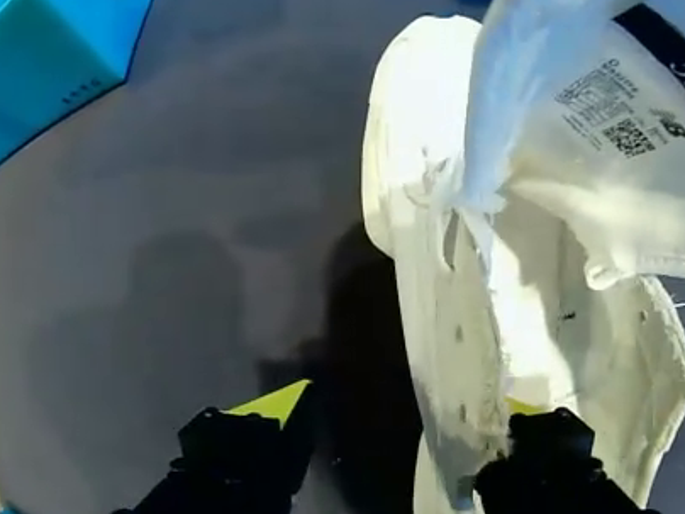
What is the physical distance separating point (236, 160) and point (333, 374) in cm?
13.4

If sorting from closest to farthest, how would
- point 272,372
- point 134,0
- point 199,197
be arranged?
point 272,372
point 199,197
point 134,0

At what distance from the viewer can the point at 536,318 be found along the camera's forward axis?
0.465 ft

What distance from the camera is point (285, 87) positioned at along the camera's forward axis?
209mm

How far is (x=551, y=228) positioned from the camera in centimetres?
14.4

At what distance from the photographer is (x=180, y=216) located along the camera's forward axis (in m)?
0.204

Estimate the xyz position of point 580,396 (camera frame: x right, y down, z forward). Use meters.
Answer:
(0.104, 0.064, 0.126)

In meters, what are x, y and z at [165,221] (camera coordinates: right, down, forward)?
(-0.112, -0.021, 0.205)

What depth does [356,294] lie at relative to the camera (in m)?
0.180

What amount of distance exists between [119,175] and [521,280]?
0.263 metres

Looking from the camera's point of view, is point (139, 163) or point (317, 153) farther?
point (139, 163)

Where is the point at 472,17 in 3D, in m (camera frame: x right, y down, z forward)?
(0.087, -0.171, 0.201)

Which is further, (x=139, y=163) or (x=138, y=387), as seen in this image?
(x=139, y=163)

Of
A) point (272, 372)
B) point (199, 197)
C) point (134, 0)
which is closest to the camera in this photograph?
point (272, 372)

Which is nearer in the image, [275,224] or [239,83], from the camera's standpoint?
[275,224]

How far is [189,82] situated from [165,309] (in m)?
0.160

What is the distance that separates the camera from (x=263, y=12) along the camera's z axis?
0.227 metres

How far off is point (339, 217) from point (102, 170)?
19.2 cm

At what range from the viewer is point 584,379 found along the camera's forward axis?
12.5 cm

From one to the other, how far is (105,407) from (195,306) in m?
0.111

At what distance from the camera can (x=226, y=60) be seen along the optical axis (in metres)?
0.222

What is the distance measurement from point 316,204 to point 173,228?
9.1 centimetres

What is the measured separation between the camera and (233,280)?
0.628 ft
